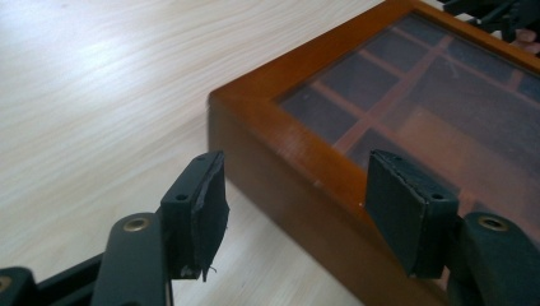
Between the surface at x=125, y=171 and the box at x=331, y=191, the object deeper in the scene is the surface at x=125, y=171.
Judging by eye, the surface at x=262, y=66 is 182 mm from the camera.
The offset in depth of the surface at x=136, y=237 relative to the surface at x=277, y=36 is -242 mm.
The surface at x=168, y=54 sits 253 mm from the camera.
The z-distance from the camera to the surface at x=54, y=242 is 145 mm.
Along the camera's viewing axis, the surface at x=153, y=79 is 230 mm out.
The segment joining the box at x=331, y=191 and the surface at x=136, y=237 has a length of 91 mm.
